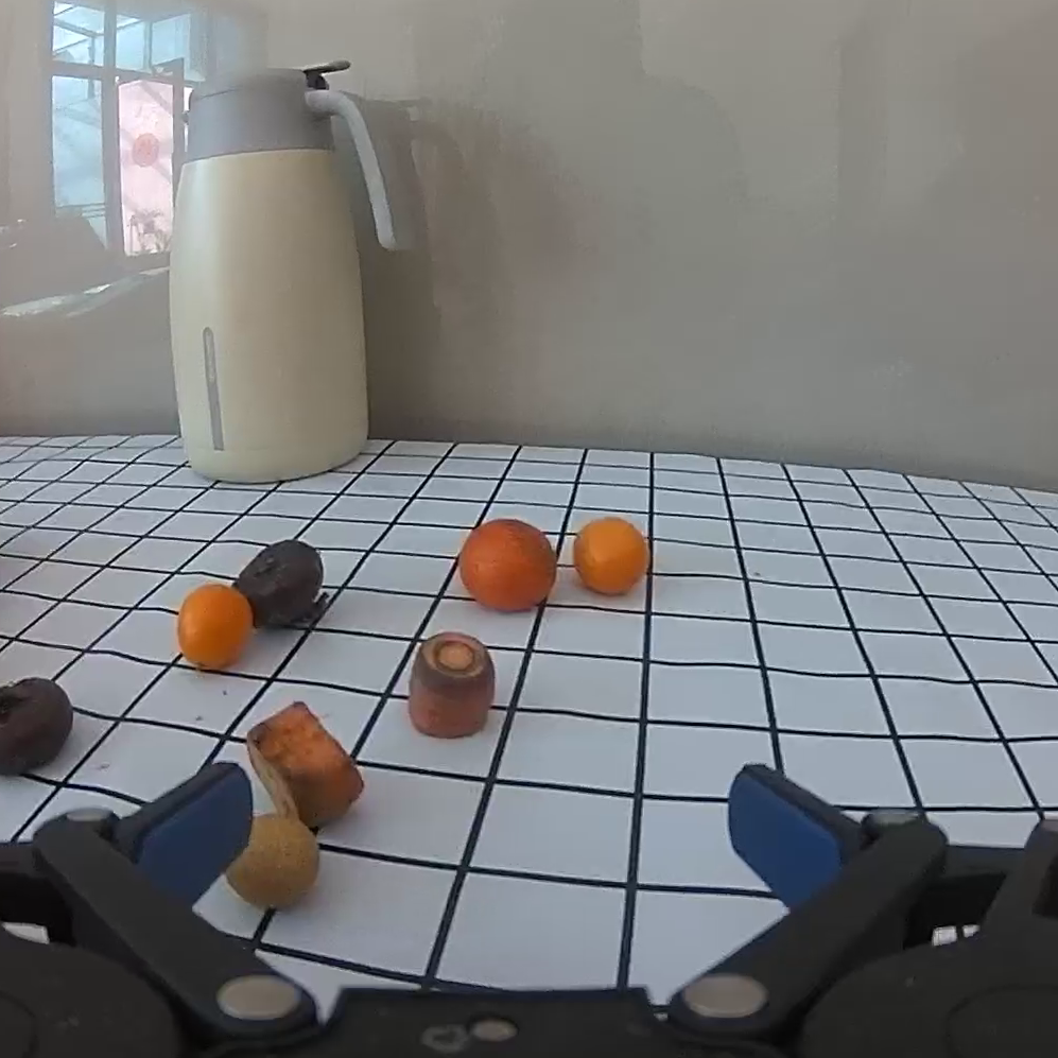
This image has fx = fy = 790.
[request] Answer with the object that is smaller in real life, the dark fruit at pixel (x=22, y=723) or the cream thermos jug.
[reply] The dark fruit.
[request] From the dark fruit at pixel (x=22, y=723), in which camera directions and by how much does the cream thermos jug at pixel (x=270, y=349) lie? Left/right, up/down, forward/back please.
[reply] Right 2.3 centimetres, then up 19.5 centimetres, then forward 22.9 centimetres.
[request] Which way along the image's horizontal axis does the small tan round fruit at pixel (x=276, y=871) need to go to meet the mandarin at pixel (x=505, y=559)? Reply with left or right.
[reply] Right.
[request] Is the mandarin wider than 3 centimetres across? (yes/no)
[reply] Yes.
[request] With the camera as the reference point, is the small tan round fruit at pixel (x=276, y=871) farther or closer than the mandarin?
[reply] Closer.
